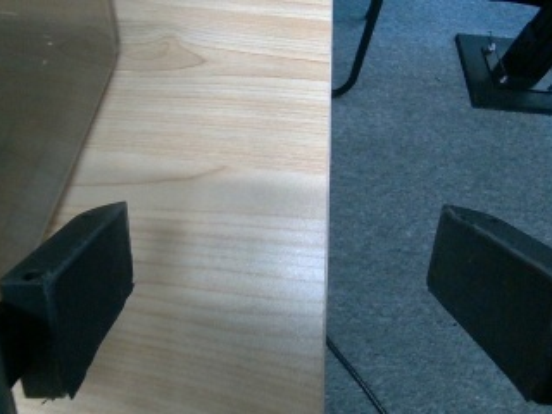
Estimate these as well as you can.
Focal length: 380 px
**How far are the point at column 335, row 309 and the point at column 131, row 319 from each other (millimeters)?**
The distance is about 695 mm.

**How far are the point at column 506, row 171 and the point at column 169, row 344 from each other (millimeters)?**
The distance is about 1065 mm.

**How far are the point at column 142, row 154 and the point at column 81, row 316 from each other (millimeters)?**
The distance is about 96 mm.

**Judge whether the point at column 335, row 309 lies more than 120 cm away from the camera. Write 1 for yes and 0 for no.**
0

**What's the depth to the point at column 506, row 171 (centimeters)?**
It's about 98.3 cm away.

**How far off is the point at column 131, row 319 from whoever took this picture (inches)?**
Approximately 4.6 in.

